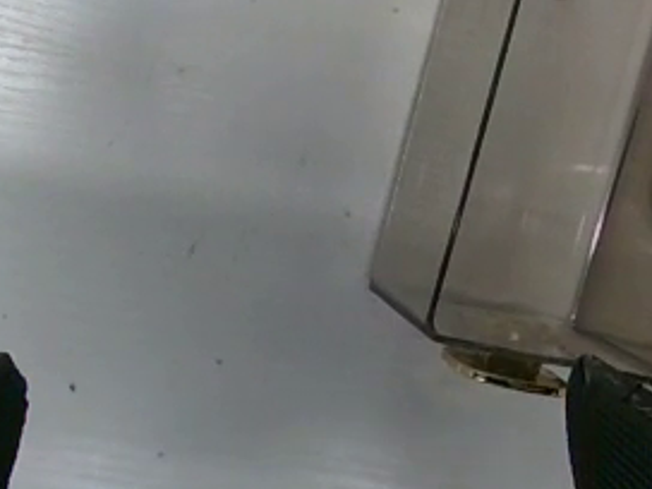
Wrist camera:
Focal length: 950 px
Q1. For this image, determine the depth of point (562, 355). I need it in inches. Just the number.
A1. 11.4

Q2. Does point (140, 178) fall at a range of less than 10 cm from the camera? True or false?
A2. False.

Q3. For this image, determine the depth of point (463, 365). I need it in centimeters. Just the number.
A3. 28.1

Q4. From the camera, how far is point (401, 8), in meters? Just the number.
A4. 0.299

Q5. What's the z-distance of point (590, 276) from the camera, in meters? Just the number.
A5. 0.330

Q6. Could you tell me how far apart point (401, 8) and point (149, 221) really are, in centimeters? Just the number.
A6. 10.3

